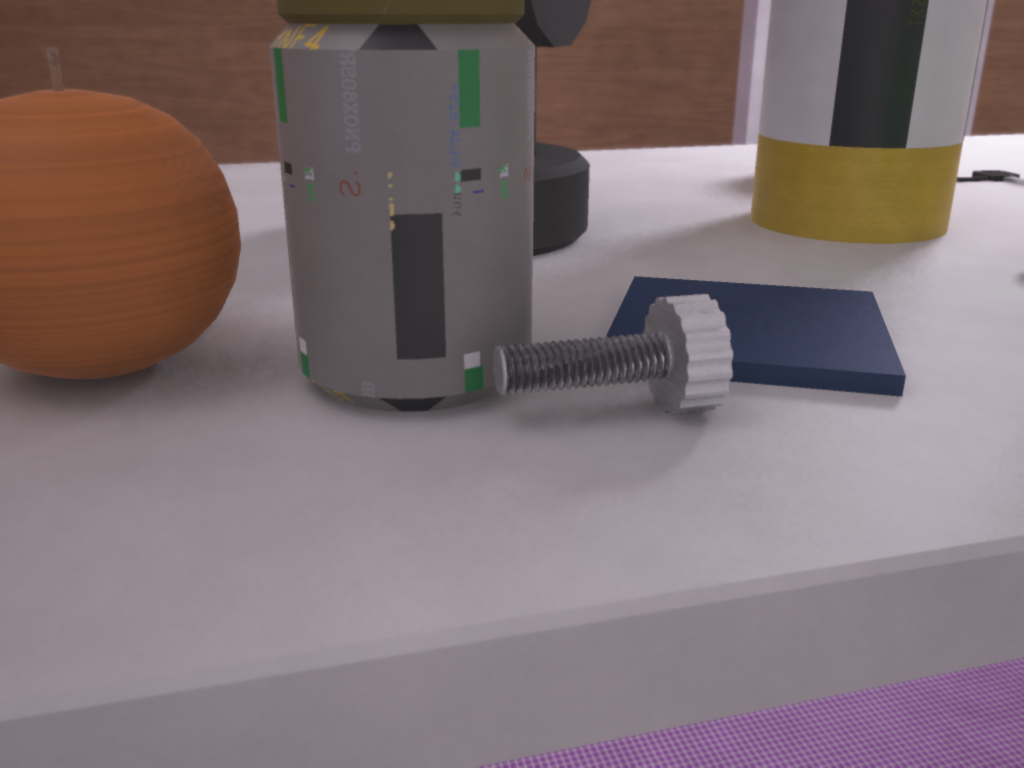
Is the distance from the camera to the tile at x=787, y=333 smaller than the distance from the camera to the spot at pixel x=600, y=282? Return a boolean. true
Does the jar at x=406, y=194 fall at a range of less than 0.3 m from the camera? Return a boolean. true
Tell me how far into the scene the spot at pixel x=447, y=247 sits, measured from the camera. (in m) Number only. 0.211
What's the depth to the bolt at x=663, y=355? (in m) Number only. 0.220
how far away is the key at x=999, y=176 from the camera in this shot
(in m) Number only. 0.541
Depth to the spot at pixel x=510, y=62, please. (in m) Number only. 0.207
